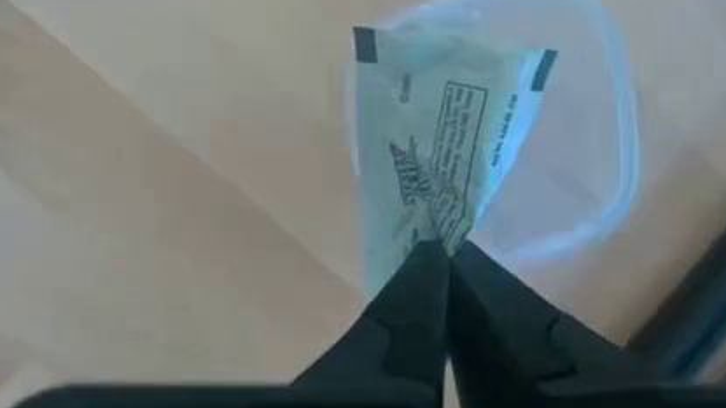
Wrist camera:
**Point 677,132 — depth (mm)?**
Approximately 226mm.

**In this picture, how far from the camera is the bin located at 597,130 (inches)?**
Approximately 9in.

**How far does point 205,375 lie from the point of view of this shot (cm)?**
Approximately 20cm.

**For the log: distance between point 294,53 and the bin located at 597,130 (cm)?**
Approximately 12cm.

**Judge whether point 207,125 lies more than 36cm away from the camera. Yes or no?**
No.

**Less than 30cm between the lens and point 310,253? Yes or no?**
Yes.

